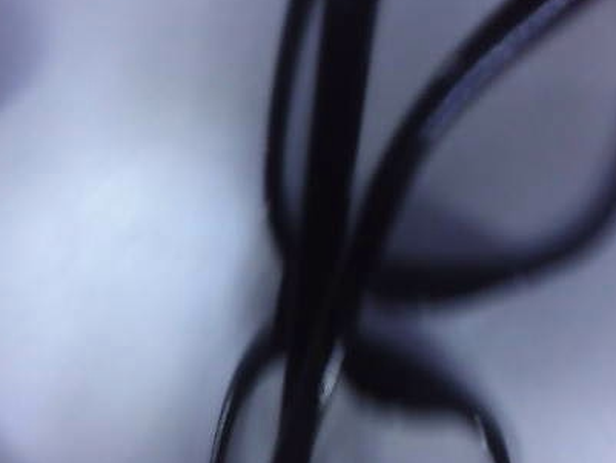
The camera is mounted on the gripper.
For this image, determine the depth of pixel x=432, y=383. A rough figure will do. About 0.12 meters.
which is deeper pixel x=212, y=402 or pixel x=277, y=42 Pixel x=212, y=402.
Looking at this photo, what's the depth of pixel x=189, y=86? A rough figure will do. About 0.11 meters.
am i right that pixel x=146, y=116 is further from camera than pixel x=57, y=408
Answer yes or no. No.
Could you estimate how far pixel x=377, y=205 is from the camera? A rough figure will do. About 0.11 meters.
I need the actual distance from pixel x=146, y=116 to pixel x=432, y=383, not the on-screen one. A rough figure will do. About 0.07 meters.
